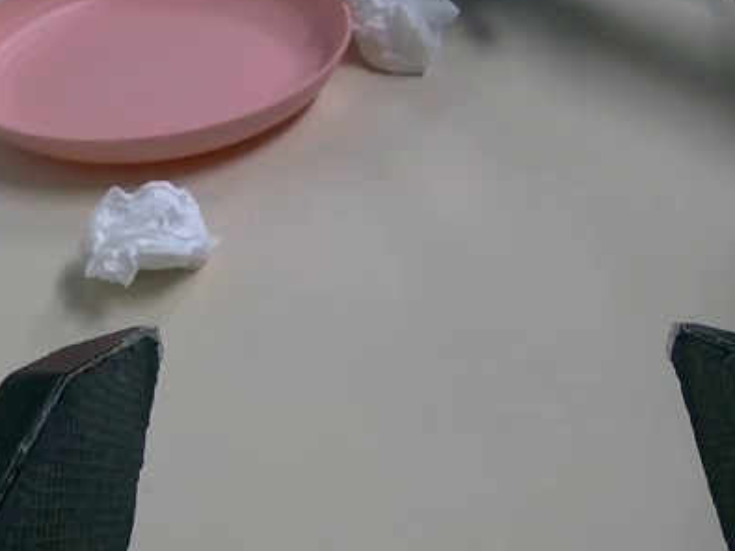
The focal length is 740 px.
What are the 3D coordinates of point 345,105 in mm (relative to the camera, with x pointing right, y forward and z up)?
(-11, 362, 83)

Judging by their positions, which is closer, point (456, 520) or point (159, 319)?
point (456, 520)

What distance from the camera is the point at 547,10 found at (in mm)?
438

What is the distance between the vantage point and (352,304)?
0.259m

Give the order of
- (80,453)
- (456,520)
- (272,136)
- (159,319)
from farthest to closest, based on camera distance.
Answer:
(272,136), (159,319), (456,520), (80,453)

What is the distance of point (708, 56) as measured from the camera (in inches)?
16.09

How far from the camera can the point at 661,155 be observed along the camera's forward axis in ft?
1.096

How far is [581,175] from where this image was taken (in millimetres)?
320

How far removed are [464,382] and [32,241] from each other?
176mm

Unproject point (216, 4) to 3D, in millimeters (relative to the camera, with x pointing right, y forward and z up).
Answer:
(-87, 425, 156)

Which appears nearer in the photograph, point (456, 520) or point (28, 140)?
point (456, 520)

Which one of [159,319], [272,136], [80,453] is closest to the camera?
[80,453]

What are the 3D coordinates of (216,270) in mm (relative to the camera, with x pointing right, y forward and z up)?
(-56, 272, 2)

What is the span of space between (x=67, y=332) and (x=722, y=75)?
346 millimetres

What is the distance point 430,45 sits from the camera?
14.92 inches

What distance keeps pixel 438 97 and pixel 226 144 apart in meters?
0.111

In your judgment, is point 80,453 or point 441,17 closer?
point 80,453

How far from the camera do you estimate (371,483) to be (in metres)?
0.208

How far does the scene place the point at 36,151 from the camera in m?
0.334

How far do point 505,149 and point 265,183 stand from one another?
10.8 cm

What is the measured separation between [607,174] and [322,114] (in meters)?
0.133

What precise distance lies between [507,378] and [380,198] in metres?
0.104

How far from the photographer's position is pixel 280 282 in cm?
26.8
